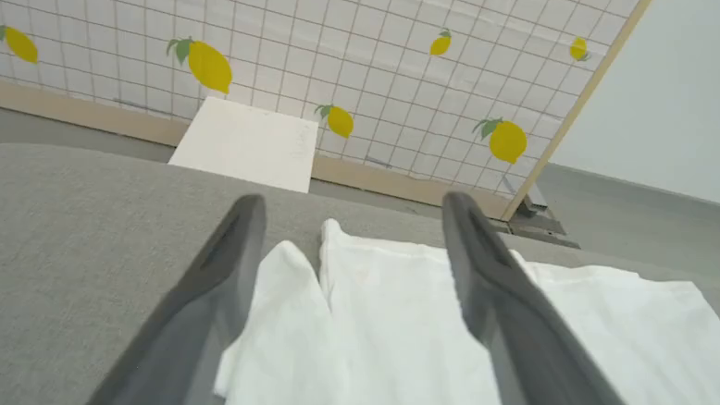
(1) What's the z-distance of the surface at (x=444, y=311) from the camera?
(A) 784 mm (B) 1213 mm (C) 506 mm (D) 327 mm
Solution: (D) 327 mm
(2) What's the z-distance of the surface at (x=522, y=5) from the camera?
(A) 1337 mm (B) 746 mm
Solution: (B) 746 mm
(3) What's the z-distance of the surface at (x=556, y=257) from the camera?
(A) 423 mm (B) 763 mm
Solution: (A) 423 mm
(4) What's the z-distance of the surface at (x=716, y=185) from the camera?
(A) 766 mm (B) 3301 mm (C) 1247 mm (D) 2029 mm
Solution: (C) 1247 mm
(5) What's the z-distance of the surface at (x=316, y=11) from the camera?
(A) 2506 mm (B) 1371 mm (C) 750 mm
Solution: (C) 750 mm
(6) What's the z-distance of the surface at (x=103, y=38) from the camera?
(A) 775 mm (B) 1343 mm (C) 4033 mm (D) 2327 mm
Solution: (A) 775 mm
